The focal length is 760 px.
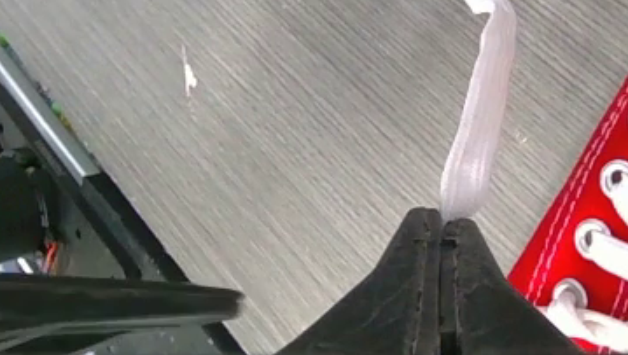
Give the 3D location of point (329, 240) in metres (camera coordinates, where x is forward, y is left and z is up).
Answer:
(0.327, -0.008, -0.026)

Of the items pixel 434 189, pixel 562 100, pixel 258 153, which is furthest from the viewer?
pixel 258 153

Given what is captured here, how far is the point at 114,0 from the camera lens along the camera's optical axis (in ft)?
1.346

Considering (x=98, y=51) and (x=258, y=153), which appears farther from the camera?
(x=98, y=51)

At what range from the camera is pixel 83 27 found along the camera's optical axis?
0.440 meters

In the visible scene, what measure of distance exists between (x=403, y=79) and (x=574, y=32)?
0.241ft

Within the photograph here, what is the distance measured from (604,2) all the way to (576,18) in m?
0.010

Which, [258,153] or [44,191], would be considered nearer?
[258,153]

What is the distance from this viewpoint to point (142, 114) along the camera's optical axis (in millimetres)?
415

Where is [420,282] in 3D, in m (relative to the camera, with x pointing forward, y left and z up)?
(0.102, -0.015, -0.014)

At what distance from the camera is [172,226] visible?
0.418 meters

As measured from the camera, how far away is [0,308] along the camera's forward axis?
0.159 m

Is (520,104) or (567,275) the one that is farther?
(520,104)

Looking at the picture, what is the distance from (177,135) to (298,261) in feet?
0.318

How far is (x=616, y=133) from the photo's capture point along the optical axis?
166 millimetres

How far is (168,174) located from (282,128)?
9.8 centimetres

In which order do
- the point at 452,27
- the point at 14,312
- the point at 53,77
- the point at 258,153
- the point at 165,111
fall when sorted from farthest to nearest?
the point at 53,77, the point at 165,111, the point at 258,153, the point at 452,27, the point at 14,312

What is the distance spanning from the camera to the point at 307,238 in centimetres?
33.9

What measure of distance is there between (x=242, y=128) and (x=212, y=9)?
0.180 ft

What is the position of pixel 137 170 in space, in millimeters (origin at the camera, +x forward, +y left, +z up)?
(431, 92, 4)

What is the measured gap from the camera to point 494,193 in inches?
10.08

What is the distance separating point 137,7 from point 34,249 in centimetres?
17.5

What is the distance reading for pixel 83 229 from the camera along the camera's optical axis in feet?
1.532
